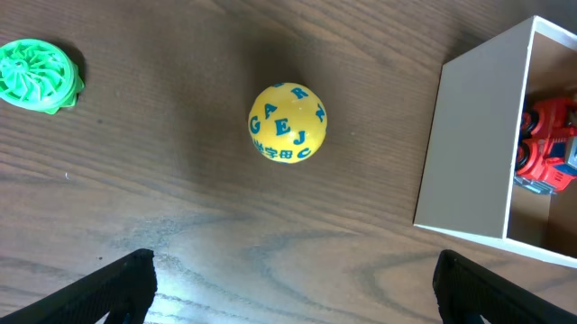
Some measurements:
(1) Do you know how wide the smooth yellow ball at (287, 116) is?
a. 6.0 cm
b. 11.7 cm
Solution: a.
